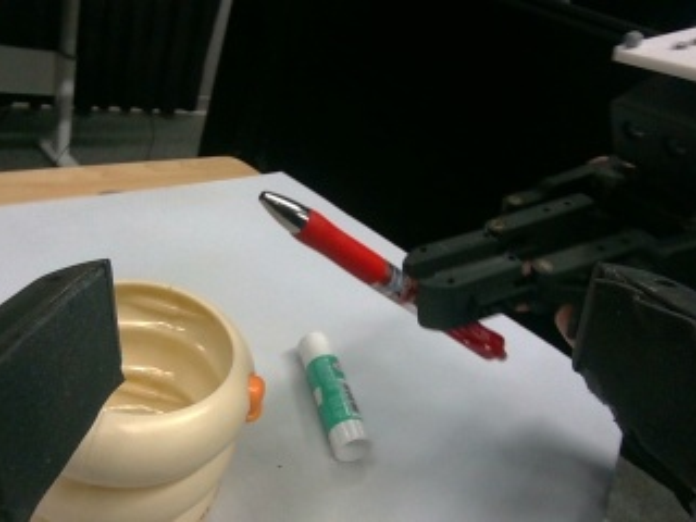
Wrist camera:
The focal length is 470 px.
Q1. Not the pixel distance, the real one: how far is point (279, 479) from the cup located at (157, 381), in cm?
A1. About 9.4 cm.

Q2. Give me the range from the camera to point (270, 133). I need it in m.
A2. About 1.501 m.

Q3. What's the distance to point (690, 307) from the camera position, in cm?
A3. About 7.3 cm.

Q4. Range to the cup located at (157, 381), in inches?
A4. About 9.5 in.

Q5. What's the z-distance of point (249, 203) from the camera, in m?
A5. About 0.564 m.

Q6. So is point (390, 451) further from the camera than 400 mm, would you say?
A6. No.

